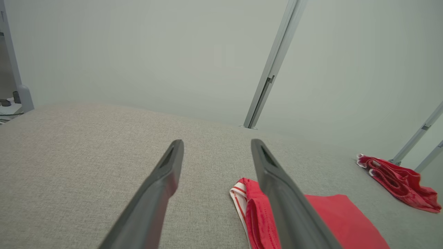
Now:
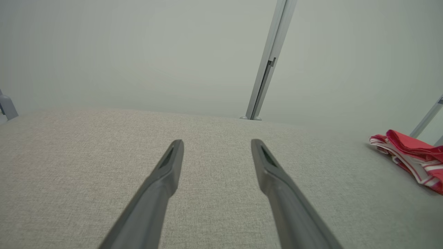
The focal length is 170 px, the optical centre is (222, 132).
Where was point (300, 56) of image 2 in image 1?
[297, 76]
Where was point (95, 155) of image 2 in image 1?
[116, 142]
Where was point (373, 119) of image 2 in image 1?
[361, 139]
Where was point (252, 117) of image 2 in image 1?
[249, 127]
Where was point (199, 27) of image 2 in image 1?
[209, 43]
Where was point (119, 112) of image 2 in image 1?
[134, 110]
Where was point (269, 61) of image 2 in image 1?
[268, 77]
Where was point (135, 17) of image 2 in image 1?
[153, 29]
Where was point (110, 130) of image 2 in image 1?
[127, 124]
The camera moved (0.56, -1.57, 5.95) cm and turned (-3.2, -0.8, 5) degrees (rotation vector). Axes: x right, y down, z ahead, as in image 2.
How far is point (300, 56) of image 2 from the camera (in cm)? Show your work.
In image 1: (297, 76)
Lens distortion: small
Corrected for the turn = (297, 76) rotated by (3.2, 0.8, -5) degrees = (296, 58)
Parallax in x = 296 - 300 = -4 px, too small to triangulate
Depth ~ 67.0 cm
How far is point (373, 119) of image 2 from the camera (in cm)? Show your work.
In image 1: (361, 139)
Lens distortion: too large to triangulate
Depth ~ 87.4 cm
